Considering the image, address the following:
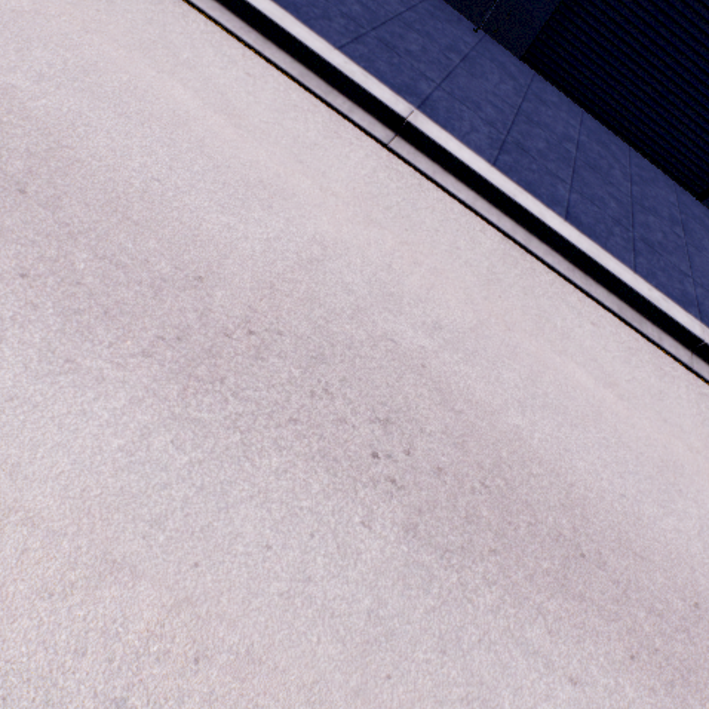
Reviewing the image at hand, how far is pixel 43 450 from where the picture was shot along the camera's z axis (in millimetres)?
2618

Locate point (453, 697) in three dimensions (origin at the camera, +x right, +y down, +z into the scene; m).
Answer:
(0.59, 2.04, 2.82)

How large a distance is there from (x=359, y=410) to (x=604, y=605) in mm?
2446

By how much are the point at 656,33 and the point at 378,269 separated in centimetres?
868

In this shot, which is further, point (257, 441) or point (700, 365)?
point (700, 365)

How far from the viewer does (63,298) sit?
3101 mm

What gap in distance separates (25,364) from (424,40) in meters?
7.70

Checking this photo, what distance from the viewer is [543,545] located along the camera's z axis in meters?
3.69

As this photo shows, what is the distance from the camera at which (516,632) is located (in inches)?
126

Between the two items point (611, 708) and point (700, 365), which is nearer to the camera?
point (611, 708)

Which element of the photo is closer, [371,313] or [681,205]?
[371,313]

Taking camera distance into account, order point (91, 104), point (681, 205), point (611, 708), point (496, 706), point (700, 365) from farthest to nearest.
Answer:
point (681, 205) > point (700, 365) > point (91, 104) > point (611, 708) > point (496, 706)

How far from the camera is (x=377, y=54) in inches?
258

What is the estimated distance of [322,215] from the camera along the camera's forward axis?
463 cm

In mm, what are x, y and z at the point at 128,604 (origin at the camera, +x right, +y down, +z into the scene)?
(-1118, 1240, 2418)

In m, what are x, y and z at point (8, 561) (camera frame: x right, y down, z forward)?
(-1.63, 0.97, 2.32)

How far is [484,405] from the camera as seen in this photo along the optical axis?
422 centimetres

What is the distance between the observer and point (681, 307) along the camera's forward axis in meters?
6.56

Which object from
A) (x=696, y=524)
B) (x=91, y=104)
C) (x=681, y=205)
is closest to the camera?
(x=91, y=104)

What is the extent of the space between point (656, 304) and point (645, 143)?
5843 mm

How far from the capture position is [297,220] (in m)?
4.44

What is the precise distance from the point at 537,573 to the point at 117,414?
313 centimetres

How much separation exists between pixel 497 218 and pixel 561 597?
14.2ft
